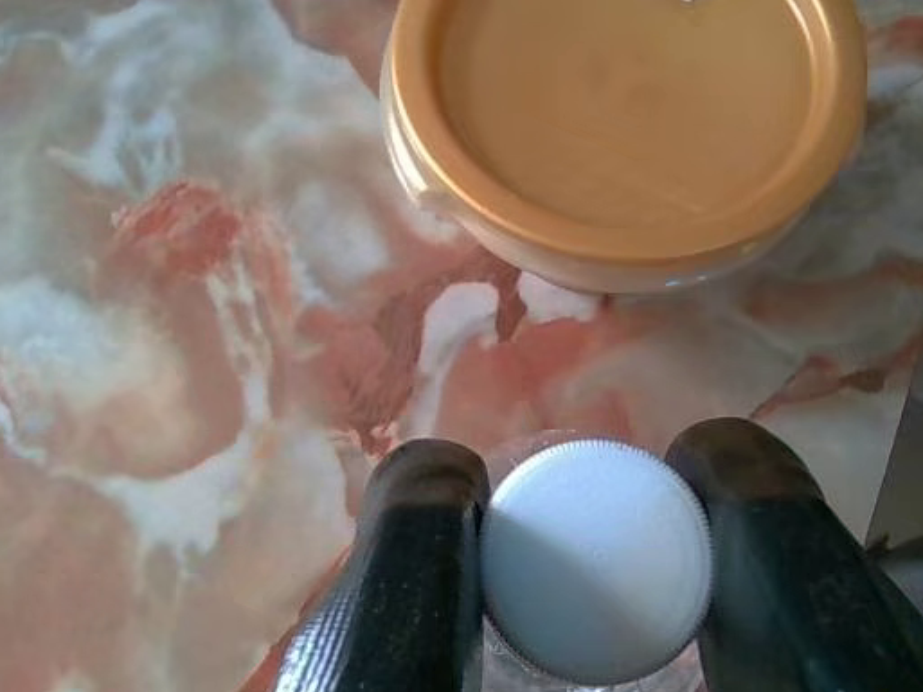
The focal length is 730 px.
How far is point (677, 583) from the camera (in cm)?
8.0
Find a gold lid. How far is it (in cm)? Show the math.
Location: (636, 132)
Edge pixels: (405, 131), (859, 131)
Apparent size = 859 - 405 = 454 px
Actual size ≈ 12.0 cm
Depth = focal length × actual size / apparent size = 730 × 12.0 / 454 = 19.3 cm
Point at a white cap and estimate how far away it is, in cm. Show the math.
Location: (596, 532)
Edge pixels: (596, 441), (596, 685)
Apparent size = 685 - 441 = 244 px
Actual size ≈ 2.8 cm
Depth = focal length × actual size / apparent size = 730 × 2.8 / 244 = 8.4 cm
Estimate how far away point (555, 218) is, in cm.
18.3
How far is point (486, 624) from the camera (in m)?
0.085
